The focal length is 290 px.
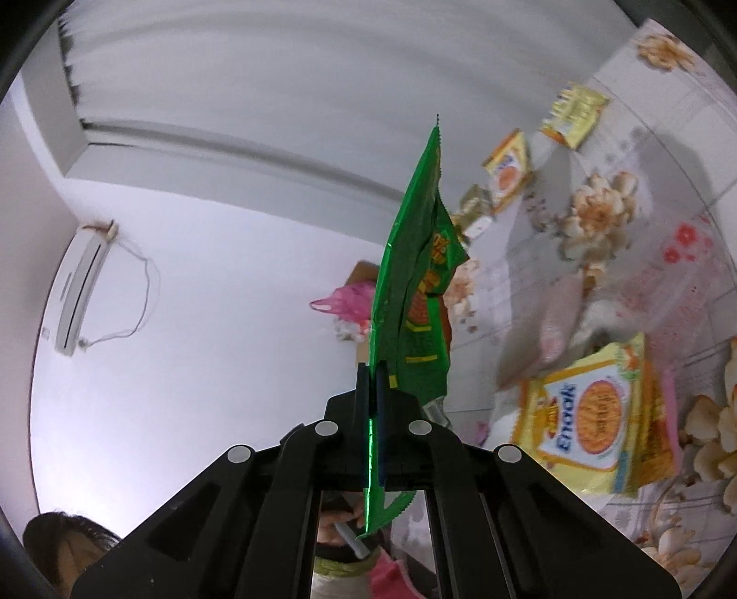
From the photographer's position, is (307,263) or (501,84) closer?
(501,84)

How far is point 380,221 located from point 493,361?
1.107 m

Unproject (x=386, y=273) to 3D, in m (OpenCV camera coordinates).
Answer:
(0.007, -0.011, 0.119)

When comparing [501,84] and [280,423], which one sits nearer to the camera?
[501,84]

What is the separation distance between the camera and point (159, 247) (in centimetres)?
143.8

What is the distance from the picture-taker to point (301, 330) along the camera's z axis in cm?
164.7

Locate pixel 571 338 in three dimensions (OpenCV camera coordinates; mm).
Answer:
(189, 36, 215)

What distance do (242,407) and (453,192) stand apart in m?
1.579

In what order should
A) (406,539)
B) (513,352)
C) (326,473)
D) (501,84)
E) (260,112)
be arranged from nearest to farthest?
(326,473) → (513,352) → (406,539) → (501,84) → (260,112)

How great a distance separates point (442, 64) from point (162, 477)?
2471mm

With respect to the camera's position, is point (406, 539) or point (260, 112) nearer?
point (406, 539)

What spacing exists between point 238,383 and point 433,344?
1600 millimetres

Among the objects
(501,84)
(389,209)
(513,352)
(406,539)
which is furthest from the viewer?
(389,209)

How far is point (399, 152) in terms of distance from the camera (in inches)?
39.57

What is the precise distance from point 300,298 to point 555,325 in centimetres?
156.2

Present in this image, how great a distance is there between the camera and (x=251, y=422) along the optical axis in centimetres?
144.7

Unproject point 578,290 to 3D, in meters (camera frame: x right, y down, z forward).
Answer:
(0.201, -0.010, 0.219)

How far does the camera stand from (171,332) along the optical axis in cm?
141.4

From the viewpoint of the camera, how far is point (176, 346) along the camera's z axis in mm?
1406

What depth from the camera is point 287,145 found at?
1.039 meters

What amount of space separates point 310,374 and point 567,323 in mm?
1539

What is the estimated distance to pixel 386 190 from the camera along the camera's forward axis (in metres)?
1.232

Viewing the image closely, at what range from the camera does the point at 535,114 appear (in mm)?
687
